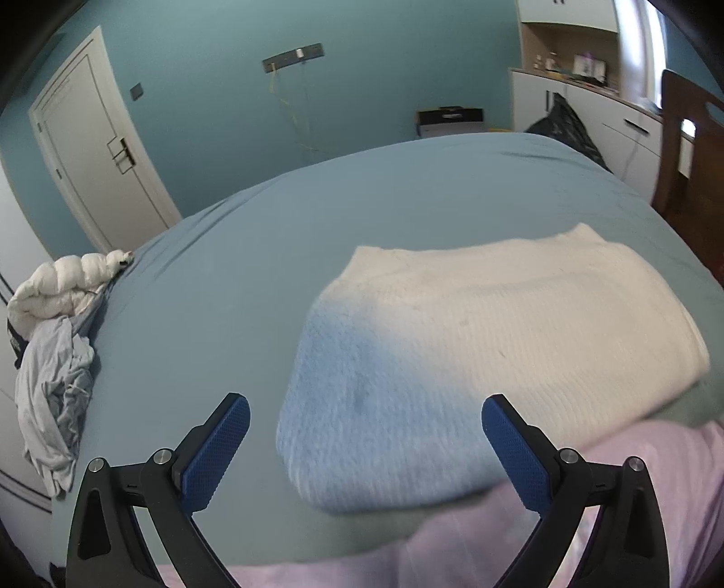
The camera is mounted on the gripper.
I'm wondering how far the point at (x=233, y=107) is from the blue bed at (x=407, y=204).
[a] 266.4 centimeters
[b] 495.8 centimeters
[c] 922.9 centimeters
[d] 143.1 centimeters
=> d
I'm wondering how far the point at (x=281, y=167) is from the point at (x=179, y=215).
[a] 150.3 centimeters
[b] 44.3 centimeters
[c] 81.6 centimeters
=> c
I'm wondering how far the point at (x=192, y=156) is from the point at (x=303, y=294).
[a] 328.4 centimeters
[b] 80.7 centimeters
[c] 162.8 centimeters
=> c
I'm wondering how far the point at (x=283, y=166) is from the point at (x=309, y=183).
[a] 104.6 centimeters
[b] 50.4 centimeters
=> a
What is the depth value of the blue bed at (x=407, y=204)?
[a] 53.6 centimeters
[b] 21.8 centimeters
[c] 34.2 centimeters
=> a
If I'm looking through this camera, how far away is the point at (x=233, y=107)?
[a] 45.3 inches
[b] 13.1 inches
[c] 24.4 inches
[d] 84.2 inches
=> a
